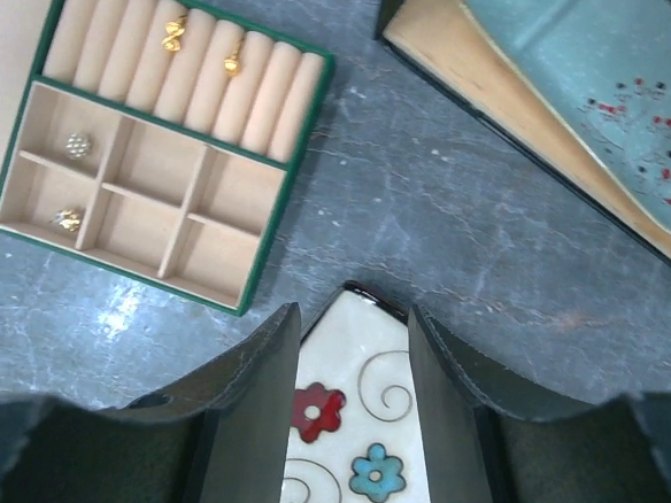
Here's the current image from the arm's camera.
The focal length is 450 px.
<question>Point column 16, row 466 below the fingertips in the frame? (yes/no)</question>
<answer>Yes.</answer>
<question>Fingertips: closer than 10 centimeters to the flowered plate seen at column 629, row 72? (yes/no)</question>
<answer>no</answer>
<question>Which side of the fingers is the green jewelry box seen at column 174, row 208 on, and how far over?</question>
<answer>My estimate is 4.0 inches to the left.</answer>
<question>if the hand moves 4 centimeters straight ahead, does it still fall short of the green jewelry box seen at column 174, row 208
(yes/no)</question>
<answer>yes</answer>
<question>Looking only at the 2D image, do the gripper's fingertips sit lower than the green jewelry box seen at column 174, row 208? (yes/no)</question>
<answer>Yes.</answer>
